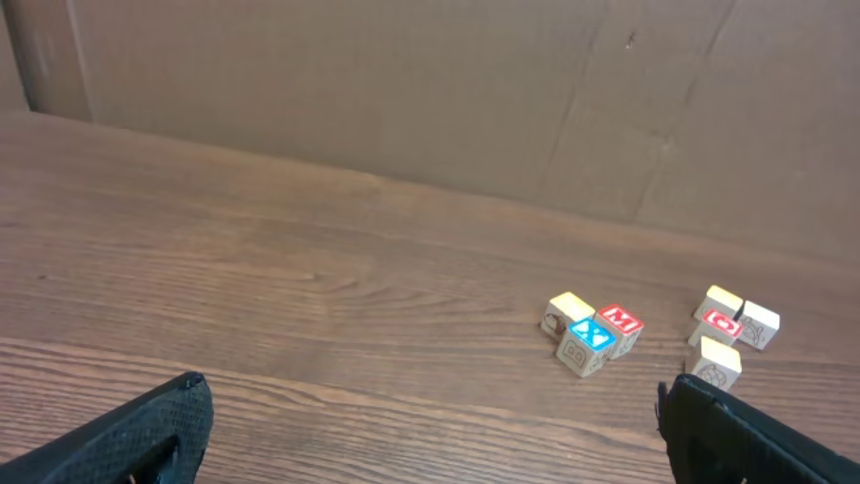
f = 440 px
red block (x, y) ... (620, 320)
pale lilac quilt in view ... No.
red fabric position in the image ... Red fabric not visible.
